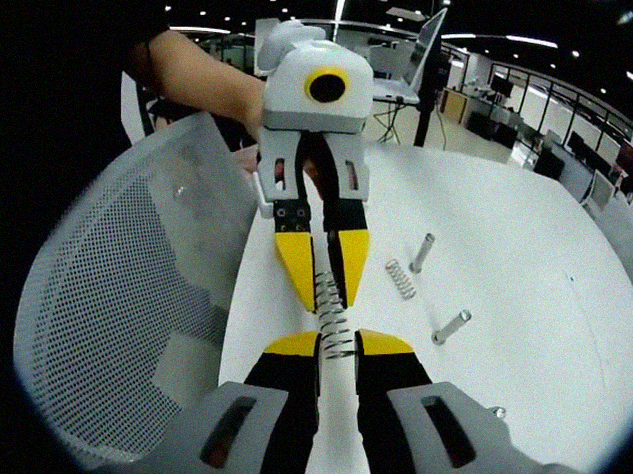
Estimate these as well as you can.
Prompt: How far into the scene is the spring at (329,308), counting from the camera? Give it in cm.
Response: 12.8 cm.

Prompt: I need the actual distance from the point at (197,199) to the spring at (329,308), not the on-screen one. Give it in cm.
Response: 21.8 cm.

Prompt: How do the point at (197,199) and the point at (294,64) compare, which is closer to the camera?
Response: The point at (294,64).

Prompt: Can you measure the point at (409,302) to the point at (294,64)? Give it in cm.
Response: 24.5 cm.

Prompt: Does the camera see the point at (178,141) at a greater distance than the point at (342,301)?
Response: Yes.

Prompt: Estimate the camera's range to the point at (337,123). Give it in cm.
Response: 14.9 cm.

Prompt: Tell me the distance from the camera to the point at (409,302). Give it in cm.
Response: 23.0 cm.

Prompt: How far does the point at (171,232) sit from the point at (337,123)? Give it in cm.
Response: 19.8 cm.

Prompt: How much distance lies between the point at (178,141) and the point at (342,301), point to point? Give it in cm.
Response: 25.9 cm.

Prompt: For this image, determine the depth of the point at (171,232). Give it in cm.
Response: 21.0 cm.

